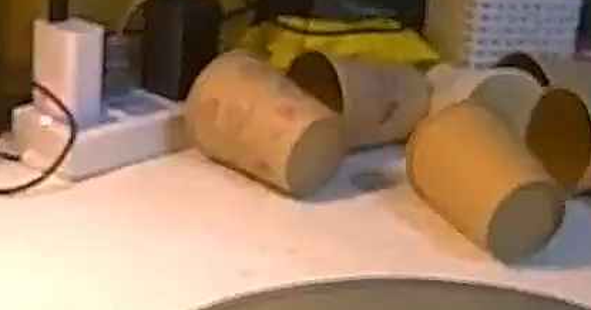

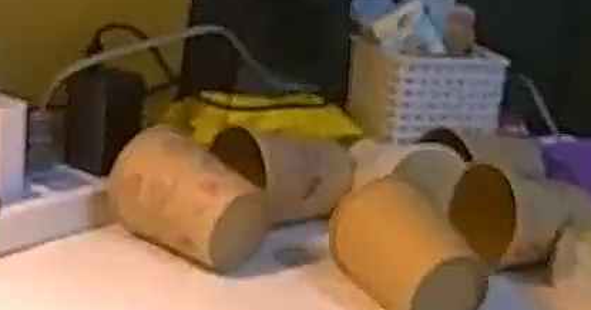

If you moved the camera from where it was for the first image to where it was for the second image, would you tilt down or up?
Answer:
up
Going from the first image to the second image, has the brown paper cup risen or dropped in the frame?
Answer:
dropped
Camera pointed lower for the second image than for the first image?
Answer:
no
